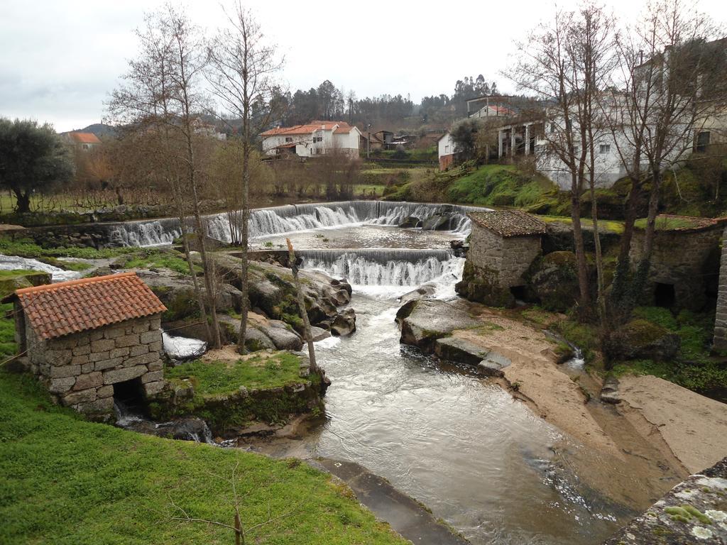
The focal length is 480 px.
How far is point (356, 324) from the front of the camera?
18.2 metres

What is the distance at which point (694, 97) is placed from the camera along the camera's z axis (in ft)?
43.1

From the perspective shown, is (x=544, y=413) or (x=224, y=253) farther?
(x=224, y=253)

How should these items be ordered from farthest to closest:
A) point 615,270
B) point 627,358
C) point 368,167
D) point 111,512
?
1. point 368,167
2. point 615,270
3. point 627,358
4. point 111,512

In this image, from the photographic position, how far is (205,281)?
14.3 meters

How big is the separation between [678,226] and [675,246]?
2.14 feet

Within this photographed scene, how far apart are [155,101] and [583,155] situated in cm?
1218

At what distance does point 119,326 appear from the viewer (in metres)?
8.98

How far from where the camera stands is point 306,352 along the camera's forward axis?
15.2m

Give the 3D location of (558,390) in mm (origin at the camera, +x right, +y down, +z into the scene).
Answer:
(5027, 3049, 12266)

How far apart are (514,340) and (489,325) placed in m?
1.42

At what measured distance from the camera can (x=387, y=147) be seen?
242 feet

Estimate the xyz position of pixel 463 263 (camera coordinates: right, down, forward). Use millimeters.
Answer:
(4866, -430, 23031)

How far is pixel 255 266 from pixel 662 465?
1450cm

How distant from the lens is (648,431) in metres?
10.5

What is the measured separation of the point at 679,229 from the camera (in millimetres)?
14781

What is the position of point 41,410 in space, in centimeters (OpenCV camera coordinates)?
(-560, 240, 827)

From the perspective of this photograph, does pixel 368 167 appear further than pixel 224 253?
Yes

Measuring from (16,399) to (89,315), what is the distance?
1808mm

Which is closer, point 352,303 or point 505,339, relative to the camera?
point 505,339

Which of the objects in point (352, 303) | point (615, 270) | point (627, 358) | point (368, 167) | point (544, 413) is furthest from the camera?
point (368, 167)

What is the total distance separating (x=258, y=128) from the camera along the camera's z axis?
481 inches

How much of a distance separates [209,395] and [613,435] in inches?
348
